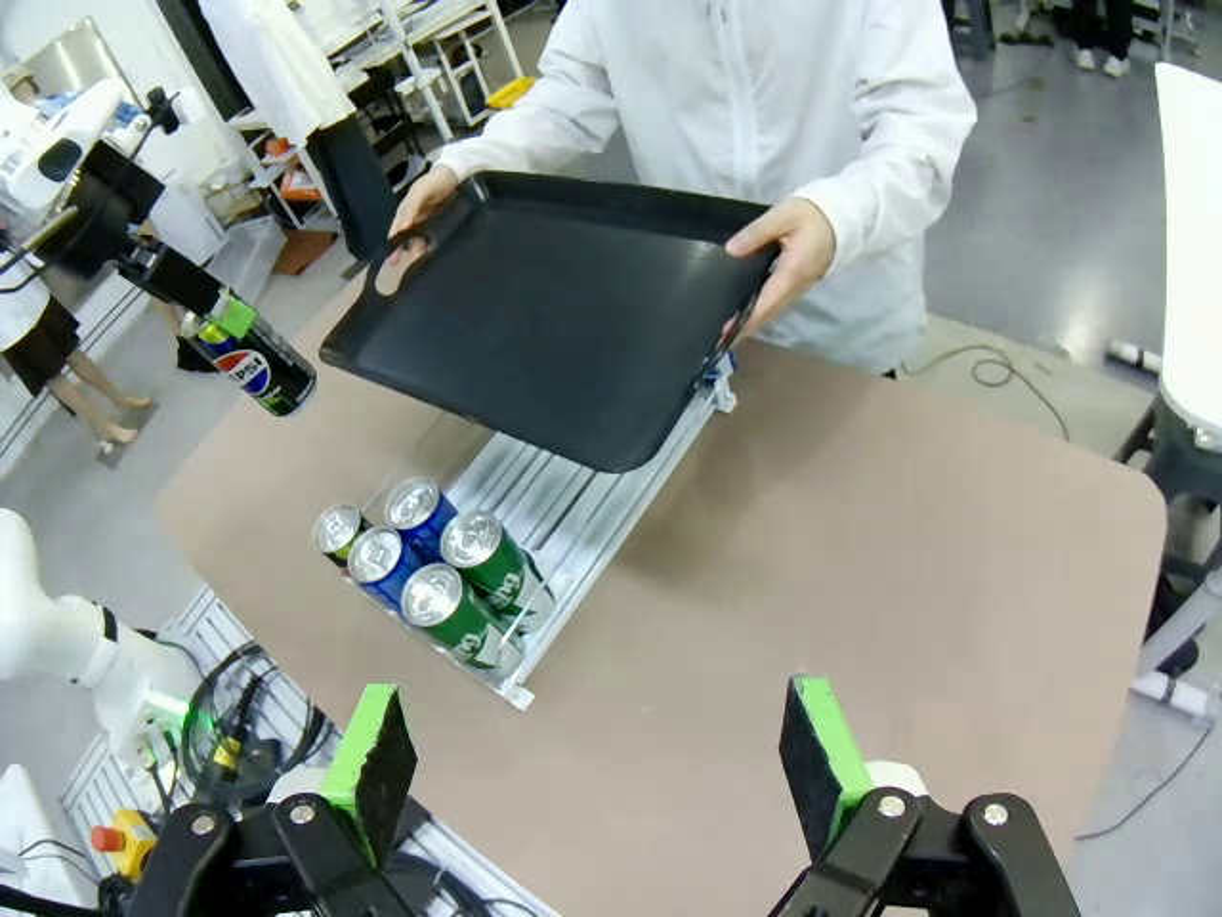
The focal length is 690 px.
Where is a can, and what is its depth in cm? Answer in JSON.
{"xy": [443, 606], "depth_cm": 49.5}
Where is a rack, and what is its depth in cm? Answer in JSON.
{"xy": [569, 514], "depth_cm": 68.1}
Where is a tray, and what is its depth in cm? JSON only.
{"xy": [562, 314], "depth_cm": 59.8}
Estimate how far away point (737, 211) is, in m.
0.563
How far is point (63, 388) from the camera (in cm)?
237.4
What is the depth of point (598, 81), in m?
0.724
